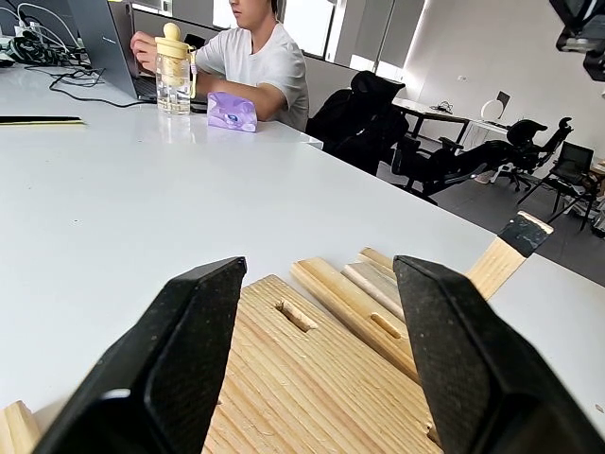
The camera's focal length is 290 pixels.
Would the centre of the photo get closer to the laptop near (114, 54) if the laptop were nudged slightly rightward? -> Yes
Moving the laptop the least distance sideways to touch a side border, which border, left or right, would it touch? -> Left
